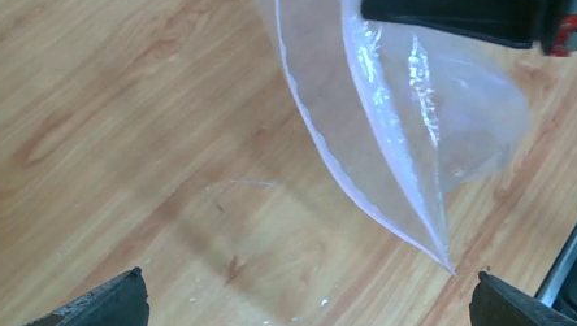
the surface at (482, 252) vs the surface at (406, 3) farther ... The surface at (482, 252).
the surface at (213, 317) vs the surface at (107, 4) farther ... The surface at (107, 4).
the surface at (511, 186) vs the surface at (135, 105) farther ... The surface at (511, 186).
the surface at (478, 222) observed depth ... 0.47 m.
